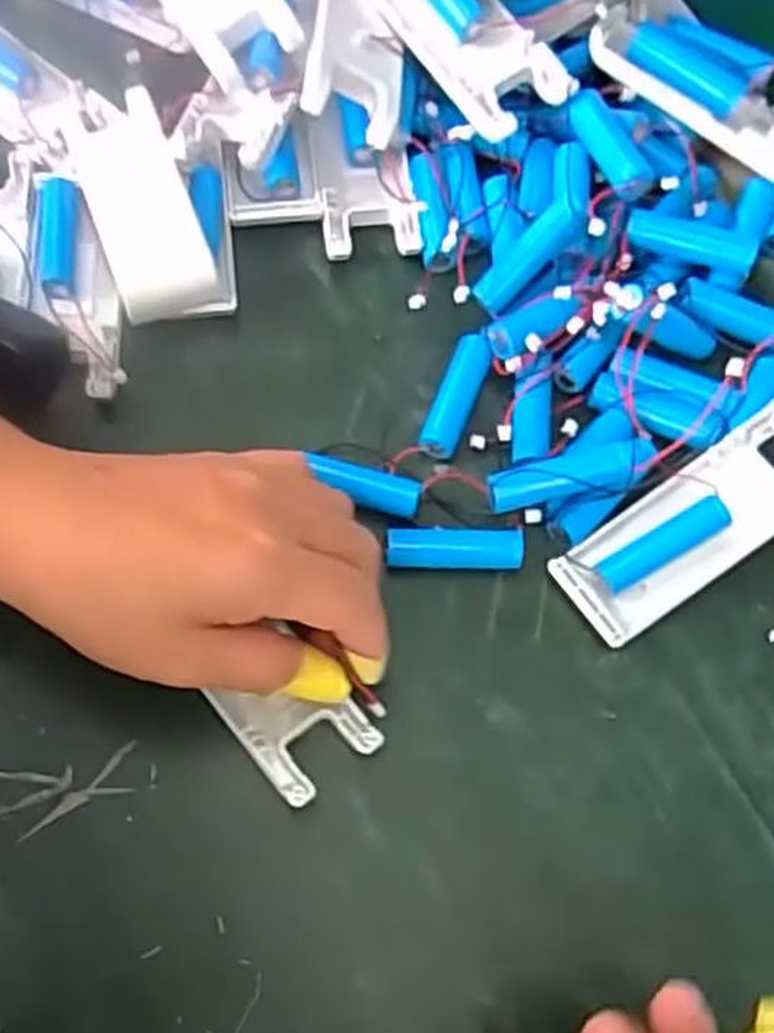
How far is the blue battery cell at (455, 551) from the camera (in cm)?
35.4
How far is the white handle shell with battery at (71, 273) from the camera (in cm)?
39.0
